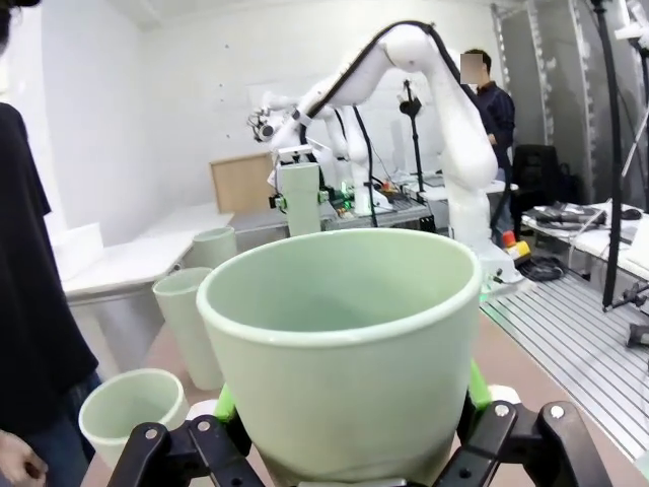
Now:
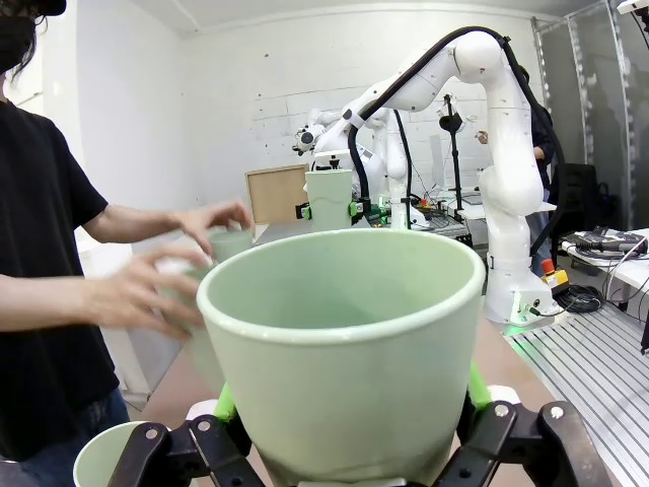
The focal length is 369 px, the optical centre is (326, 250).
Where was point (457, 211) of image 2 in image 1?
[419, 193]
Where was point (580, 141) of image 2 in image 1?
[540, 123]
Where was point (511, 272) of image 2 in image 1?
[473, 244]
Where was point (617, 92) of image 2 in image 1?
[576, 75]
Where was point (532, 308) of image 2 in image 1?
[495, 277]
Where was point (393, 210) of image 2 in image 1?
[357, 194]
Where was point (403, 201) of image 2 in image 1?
[365, 185]
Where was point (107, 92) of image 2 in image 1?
[72, 88]
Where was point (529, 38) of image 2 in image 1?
[489, 23]
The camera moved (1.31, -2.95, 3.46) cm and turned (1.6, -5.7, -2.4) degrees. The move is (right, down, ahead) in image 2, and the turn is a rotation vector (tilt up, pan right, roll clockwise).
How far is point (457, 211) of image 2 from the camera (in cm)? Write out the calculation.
Same point in image 1: (419, 193)
Lens distortion: small
Without the rotation = (419, 193) rotated by (-1.6, 5.7, 2.4) degrees = (461, 207)
Shift in x = 461 − 457 = 4 px, too small to triangulate
Estimated depth ≈ 221.9 cm
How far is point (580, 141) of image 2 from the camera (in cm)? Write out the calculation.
Same point in image 1: (540, 123)
Lens distortion: too large to triangulate
Estimated depth ≈ 312.9 cm
